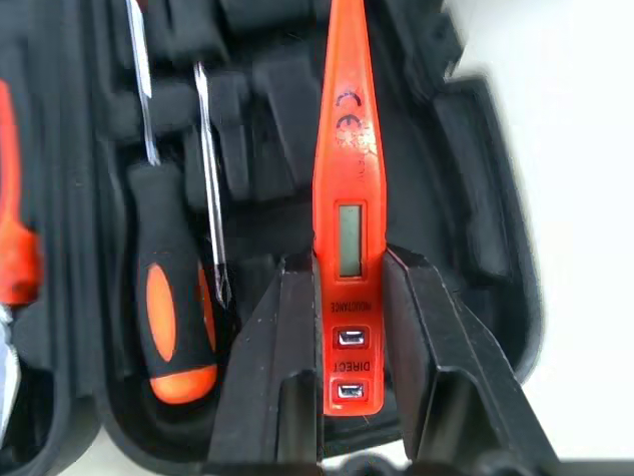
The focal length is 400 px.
At what distance from the camera does the surface at (185, 83) appear? Measure in inches. 5.9
Camera-to-surface at (148, 28) range? Measure in inches. 6.4
Could you tell me how far apart the surface at (434, 162) and the surface at (98, 180) really are? Measure in inches. 4.7
In terms of distance from the camera, does the surface at (155, 154) exceed the surface at (343, 165)? Yes
Camera distance of the surface at (434, 162)? Measure in inches. 5.6
